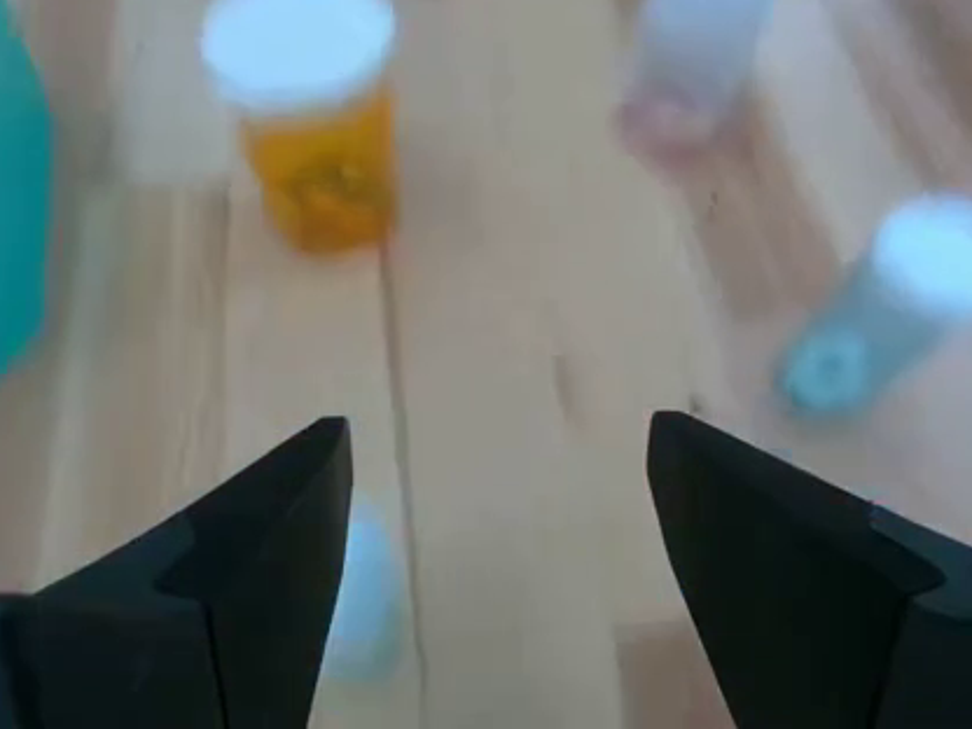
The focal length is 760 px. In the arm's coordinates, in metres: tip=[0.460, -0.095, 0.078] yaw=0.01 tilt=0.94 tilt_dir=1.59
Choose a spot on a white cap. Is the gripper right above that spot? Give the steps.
White cap: at (302, 19)
Going straight down, the gripper lands at: (475, 589)
Error right in the image: about -0.040 m
Error up in the image: about 0.115 m
Image right, in the arm's axes = (cos(yaw), sin(yaw)) = (cos(0.01), sin(0.01)) = (1.000, 0.010)
Image up, in the arm's axes = (-sin(yaw), cos(yaw)) = (-0.010, 1.000)
Move = error right * image right + error up * image up = -0.040 * (1.000, 0.010) + 0.115 * (-0.010, 1.000) = (-0.041, 0.115) m
Goal = tip + move = (0.460, -0.095) + (-0.041, 0.115) = (0.419, 0.020) m
Length of the move = sqrt((-0.041)^2 + 0.115^2) = 0.122 m
Lined up (within 0.02 m)? 0.122 >= 0.02, so no
